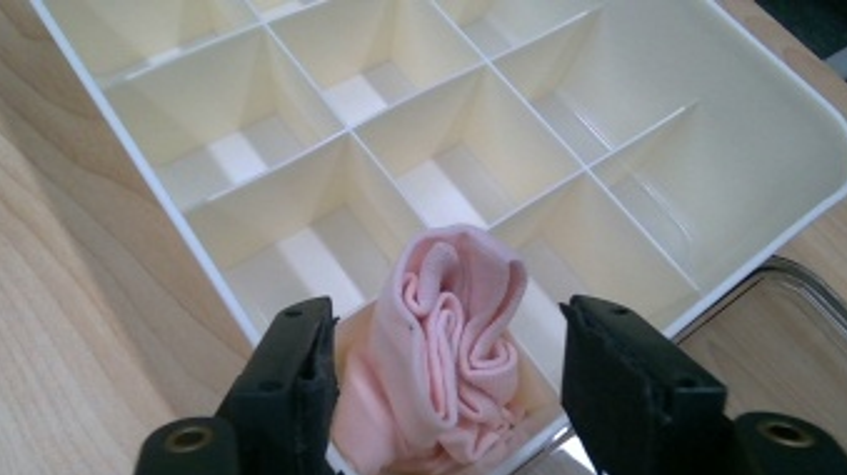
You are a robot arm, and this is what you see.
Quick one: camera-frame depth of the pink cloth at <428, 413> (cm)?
14.6cm
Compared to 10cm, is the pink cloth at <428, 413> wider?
No
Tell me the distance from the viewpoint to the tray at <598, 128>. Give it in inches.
10.2in
